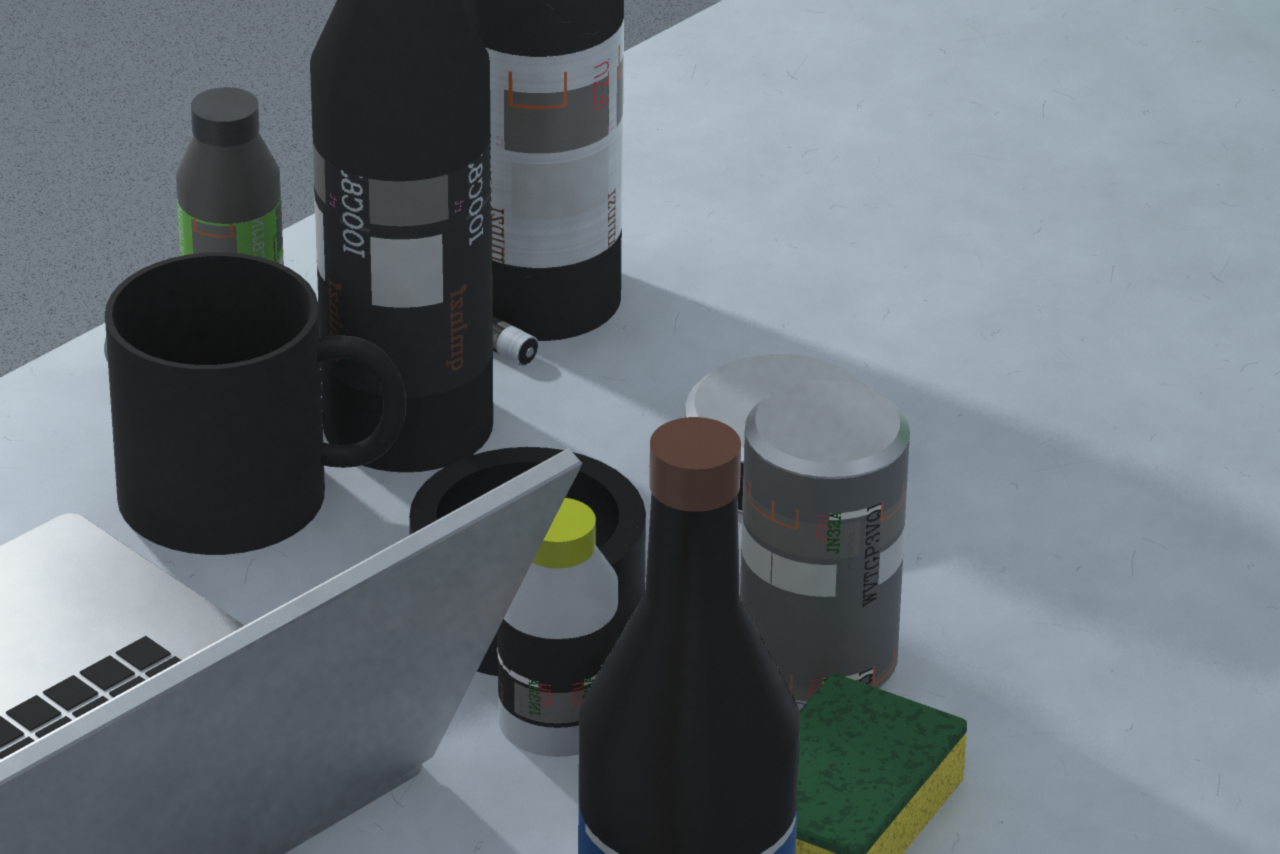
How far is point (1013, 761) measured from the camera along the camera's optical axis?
184.6 cm

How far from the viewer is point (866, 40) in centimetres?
232.2

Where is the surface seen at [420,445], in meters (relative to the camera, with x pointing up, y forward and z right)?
(-0.008, 1.999, -0.096)

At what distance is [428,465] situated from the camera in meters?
2.01

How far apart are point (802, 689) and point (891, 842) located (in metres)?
0.11

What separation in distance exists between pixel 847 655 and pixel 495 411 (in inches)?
10.28

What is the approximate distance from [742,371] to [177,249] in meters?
1.43

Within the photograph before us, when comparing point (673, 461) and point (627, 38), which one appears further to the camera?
point (627, 38)

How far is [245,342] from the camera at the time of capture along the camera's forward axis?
199.6 centimetres

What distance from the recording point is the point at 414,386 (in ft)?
6.50

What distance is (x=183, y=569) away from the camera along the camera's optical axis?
194.6cm

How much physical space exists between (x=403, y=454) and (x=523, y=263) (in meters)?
0.12

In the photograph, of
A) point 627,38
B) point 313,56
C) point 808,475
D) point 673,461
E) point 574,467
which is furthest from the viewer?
point 627,38

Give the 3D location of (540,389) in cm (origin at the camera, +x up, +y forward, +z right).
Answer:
(1.7, 206.1, -4.5)

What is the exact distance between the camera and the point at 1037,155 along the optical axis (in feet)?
7.32

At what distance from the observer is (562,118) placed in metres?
2.03

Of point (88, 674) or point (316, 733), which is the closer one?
point (316, 733)
